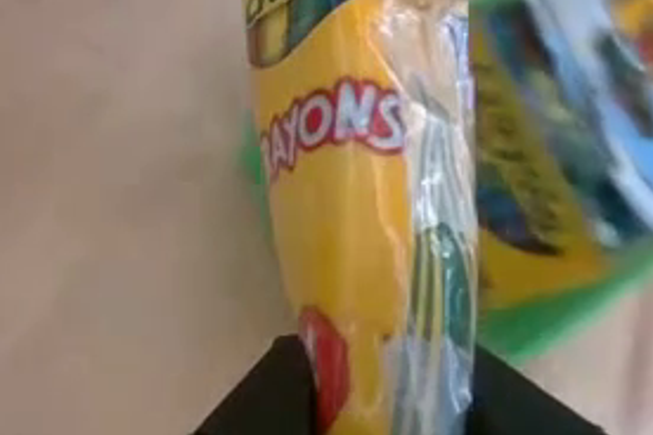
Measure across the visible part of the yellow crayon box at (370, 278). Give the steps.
Real size ≈ 2.2 cm
Edges: (285, 283), (476, 274)
Apparent size = √((476 − 285)² + (283 − 274)²) = 191 px
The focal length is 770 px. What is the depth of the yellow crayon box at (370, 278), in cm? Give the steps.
Distance = focal length × real size / apparent size = 770 × 2.2 / 191 = 8.9 cm
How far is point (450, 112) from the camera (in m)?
0.094
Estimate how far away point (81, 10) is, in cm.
25.1
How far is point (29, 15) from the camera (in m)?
0.241
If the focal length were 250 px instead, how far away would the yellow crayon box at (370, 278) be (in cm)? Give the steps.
Distance = focal length × real size / apparent size = 250 × 2.2 / 191 = 2.9 cm
